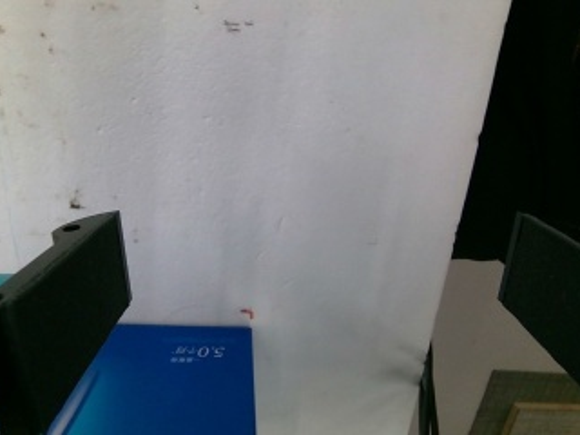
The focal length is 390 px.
Query: Figure out whether pixel 577,122 or pixel 151,209 is nearer the camera. Answer in JSON.
Result: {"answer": "pixel 151,209"}
Query: Figure out whether pixel 51,136 or pixel 336,368 is nearer the camera. Answer in JSON.
Result: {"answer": "pixel 51,136"}
Query: Q: distance between pixel 151,209 and pixel 577,122? (in meters) Answer in JSON.
Result: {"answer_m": 0.357}
